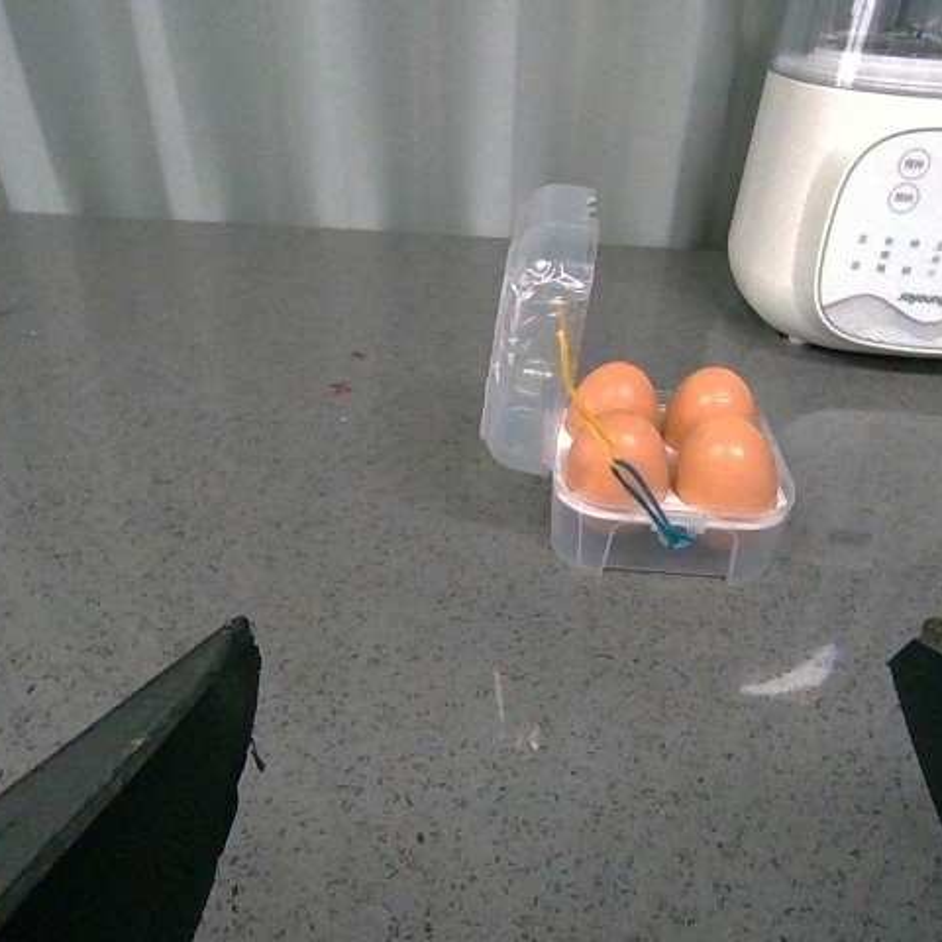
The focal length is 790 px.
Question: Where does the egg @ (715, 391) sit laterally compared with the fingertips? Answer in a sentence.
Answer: Relative to the jaws, the side-to-side position of the egg @ (715, 391) is 0.084 m to the right.

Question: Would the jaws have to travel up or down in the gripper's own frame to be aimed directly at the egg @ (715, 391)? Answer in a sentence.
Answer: In the tool frame, the vertical direction toward the egg @ (715, 391) is down.

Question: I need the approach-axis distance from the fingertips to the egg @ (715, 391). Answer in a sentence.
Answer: The gripper's remaining advance to be level with the egg @ (715, 391) is 0.244 m.

